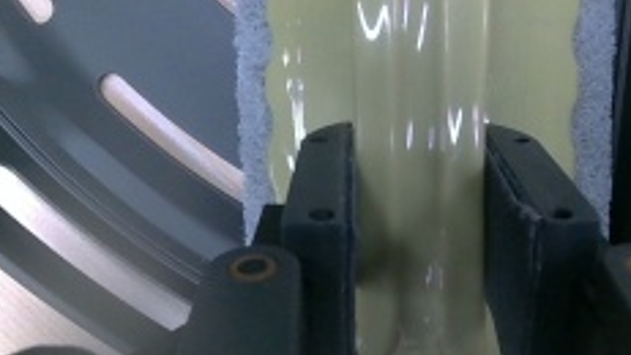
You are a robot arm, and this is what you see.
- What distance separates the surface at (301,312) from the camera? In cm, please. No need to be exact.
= 7
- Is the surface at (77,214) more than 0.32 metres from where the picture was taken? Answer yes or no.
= no
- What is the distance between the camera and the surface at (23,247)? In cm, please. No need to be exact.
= 14
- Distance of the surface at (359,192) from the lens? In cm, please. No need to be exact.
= 9
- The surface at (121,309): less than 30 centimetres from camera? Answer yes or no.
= yes
